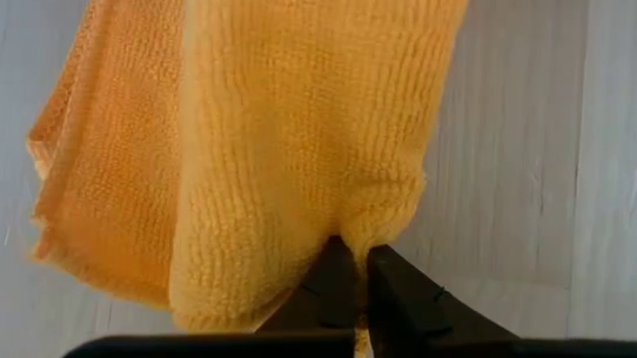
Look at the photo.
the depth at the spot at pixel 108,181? 11.9 cm.
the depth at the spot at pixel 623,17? 10.5 cm.
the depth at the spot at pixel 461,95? 10.8 cm.
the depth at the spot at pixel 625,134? 10.3 cm.
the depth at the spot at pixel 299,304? 6.4 cm.
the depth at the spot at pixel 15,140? 11.6 cm.
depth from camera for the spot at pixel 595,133 Somewhere near 10.4 cm.
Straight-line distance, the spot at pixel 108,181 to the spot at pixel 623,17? 15.8 cm or so.
